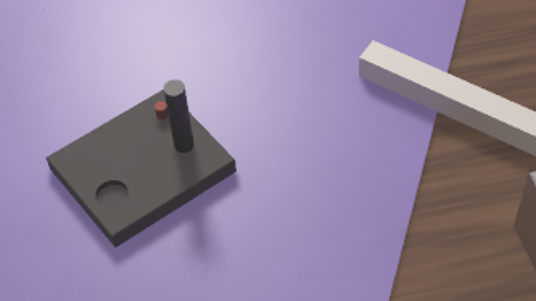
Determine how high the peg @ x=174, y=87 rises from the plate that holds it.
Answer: 0.042 m.
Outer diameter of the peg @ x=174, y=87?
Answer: 0.010 m.
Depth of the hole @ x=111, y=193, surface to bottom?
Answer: 0.004 m.
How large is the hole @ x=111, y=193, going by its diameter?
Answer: 0.015 m.
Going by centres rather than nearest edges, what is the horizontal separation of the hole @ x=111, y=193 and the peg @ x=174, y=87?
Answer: 0.042 m.
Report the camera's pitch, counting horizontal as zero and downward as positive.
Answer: 52 deg.
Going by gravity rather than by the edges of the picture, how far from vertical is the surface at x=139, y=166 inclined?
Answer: 90 deg.
